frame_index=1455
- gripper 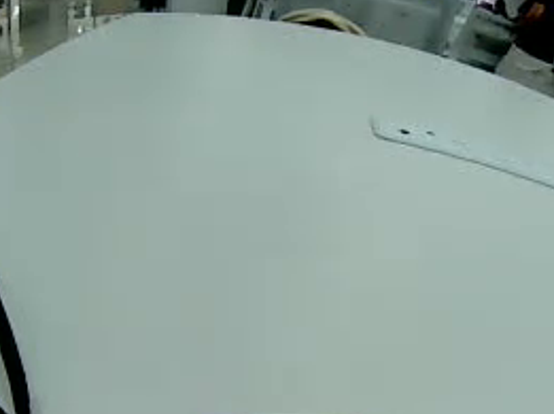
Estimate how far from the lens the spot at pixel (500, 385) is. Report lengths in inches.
6.9

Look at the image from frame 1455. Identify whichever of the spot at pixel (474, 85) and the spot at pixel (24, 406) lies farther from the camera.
spot at pixel (474, 85)

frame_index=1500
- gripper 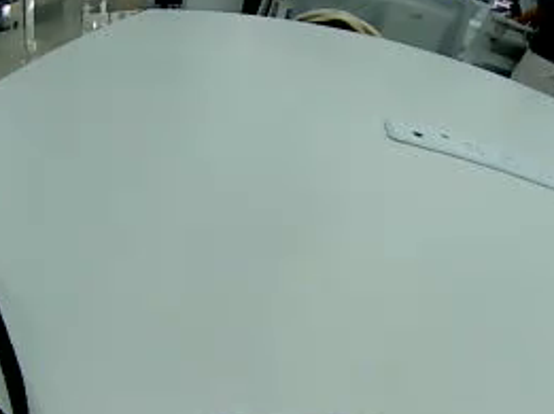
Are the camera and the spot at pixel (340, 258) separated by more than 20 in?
No.

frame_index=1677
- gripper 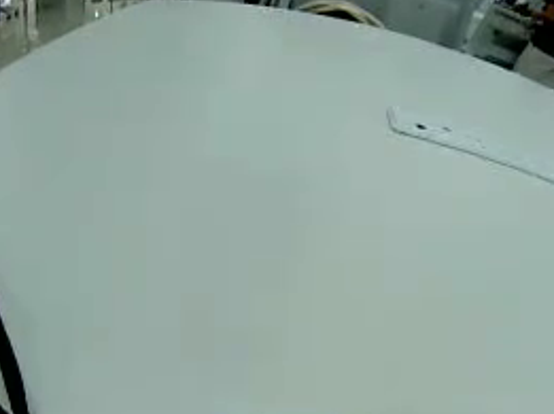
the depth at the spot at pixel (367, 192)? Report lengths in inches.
11.5

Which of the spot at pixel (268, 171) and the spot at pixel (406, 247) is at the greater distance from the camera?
spot at pixel (268, 171)

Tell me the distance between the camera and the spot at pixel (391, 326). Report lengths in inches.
7.7

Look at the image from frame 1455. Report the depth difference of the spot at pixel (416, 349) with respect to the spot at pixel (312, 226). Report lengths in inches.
-2.8

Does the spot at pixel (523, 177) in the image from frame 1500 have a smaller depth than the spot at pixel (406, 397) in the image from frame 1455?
No.

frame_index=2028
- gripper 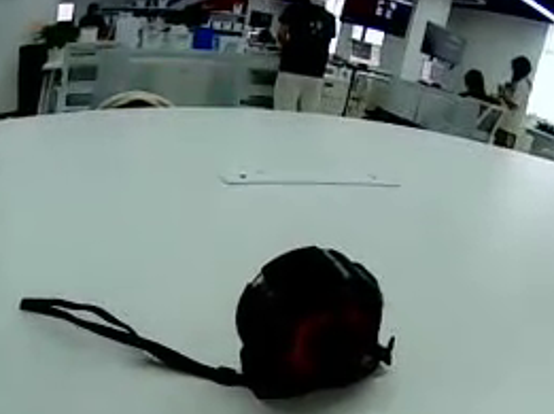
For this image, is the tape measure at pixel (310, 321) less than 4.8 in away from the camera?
No.

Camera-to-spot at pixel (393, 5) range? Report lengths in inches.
142.2

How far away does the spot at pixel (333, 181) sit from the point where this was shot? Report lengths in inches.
26.8

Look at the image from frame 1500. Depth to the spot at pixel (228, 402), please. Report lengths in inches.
6.1

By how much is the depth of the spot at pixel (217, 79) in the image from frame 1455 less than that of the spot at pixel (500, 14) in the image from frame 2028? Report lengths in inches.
227.5

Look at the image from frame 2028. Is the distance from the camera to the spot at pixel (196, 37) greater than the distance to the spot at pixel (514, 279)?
Yes.

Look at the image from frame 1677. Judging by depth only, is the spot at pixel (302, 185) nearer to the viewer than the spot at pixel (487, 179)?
Yes.

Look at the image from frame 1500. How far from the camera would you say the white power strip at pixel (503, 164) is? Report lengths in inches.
16.0

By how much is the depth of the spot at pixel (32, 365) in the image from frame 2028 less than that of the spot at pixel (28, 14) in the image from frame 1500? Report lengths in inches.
126.1

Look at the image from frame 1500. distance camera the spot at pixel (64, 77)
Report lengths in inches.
18.0

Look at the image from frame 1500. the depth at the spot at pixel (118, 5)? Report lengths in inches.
170.6

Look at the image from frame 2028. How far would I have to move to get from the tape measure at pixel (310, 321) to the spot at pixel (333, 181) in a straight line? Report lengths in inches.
18.2

